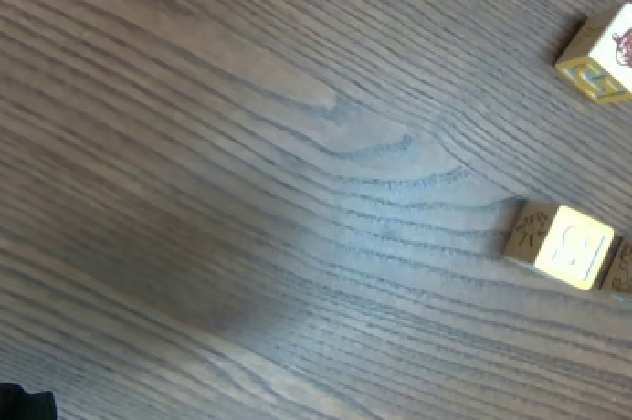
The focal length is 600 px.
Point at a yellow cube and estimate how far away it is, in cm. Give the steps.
Position in the image: (561, 240)
Endpoints: (515, 223), (605, 260)
Size in the image = √((605 − 515)² + (260 − 223)²) = 97 px
Real size ≈ 4.2 cm
Distance = focal length × real size ÷ size in the image = 600 × 4.2 ÷ 97 = 26.0 cm
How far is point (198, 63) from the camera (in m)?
0.258
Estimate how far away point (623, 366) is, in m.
0.308
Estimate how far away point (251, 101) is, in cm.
26.3
